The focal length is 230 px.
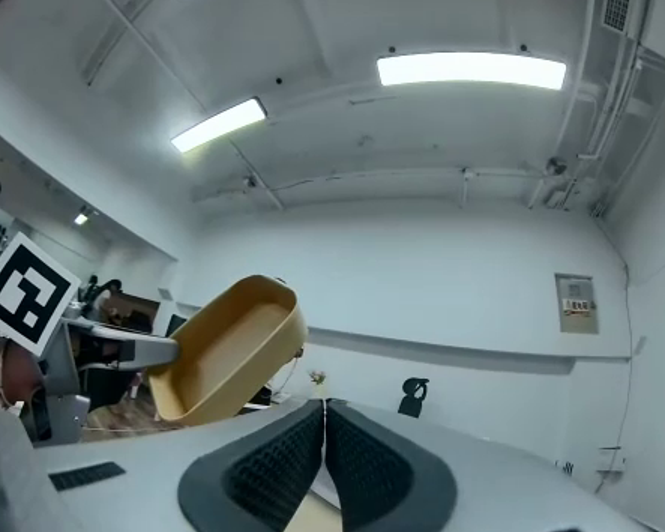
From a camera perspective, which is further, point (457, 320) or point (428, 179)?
point (428, 179)

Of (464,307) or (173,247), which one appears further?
(173,247)

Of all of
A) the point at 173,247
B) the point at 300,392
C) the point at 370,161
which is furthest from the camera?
the point at 173,247

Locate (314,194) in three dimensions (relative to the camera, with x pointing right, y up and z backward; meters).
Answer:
(-0.228, 0.916, -2.843)

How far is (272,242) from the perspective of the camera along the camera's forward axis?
292.2 centimetres

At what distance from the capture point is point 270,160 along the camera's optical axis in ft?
8.862

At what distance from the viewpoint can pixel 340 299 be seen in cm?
226.8

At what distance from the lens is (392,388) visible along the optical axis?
1816 mm

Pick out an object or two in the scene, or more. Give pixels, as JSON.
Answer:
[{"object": "container", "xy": [225, 346]}]

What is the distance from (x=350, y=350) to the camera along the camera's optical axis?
2.091 m

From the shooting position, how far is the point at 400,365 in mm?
1886

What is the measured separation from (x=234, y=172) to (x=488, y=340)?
3574mm

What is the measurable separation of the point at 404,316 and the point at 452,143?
1.793m

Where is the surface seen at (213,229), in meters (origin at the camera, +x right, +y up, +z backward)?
(-1.992, 0.642, -3.548)

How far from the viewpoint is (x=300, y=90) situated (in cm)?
192.6

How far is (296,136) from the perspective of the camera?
7.697ft

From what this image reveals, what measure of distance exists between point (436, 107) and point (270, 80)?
1575 mm

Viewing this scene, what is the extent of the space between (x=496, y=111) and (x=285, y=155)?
2.265 meters
